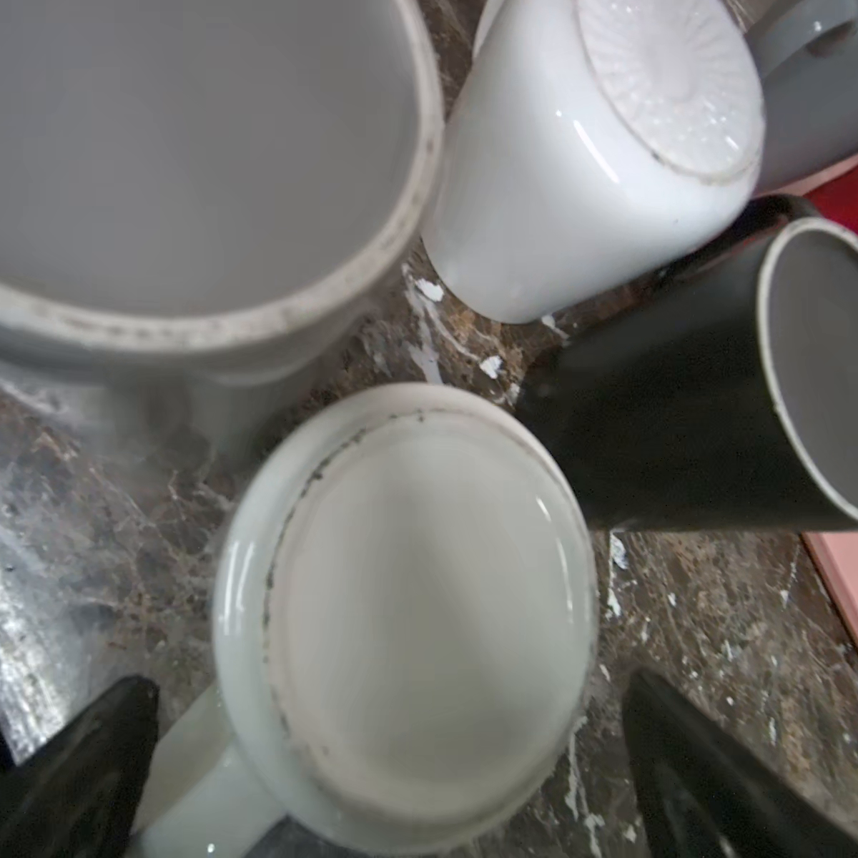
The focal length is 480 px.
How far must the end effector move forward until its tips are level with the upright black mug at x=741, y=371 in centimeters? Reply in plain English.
About 4.7 cm along the axis.

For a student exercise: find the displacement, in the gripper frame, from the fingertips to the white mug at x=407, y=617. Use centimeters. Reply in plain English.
It needs 0.3 cm right, 2.0 cm up and 0.0 cm forward.

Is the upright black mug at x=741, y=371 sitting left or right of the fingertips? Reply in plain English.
Going by the photo, right.

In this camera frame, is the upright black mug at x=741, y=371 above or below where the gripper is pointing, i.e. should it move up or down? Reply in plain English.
Nudge it up.

